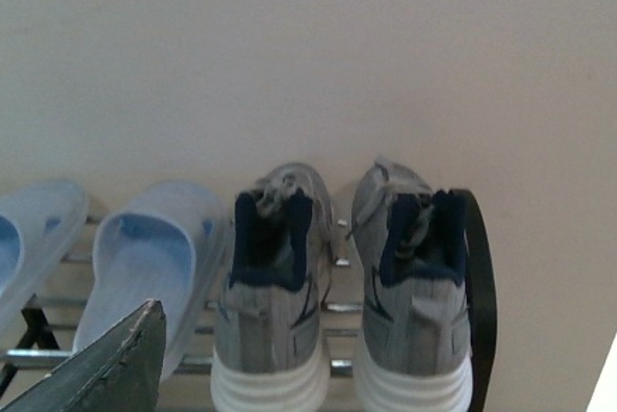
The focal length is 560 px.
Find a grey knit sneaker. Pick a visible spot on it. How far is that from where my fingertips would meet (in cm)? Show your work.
Where the fingertips would meet: at (397, 321), depth: about 10.0 cm
Grey knit sneaker: at (413, 364), depth: about 34.0 cm
Forward = object depth - fingertip depth = 34.0 - 10.0 = 24.0 cm
Right of the fingertips: about 2.9 cm
Down from the fingertips: about 8.1 cm
Total distance = sqrt(forward^2 + right^2 + down^2) = sqrt(24.0^2 + 2.9^2 + 8.1^2) = 25.5 cm
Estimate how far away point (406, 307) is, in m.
0.330
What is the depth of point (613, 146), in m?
0.508
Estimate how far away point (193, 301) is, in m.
0.421
